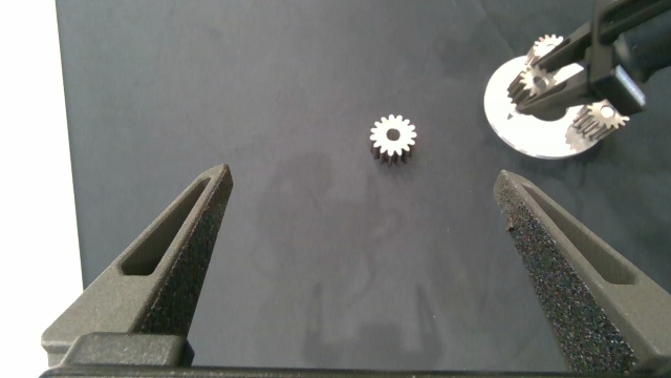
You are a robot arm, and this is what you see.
Prompt: If the smaller gear @ [539, 46] were pushed directly away from the small gear @ [392, 132], would it move to the right or left in the image?
Response: right

Prompt: Tap the smaller gear @ [539, 46] on its right side, camera view. Does the smaller gear @ [539, 46] end up farther or closer, relative to the small gear @ [392, 132]?
Response: closer

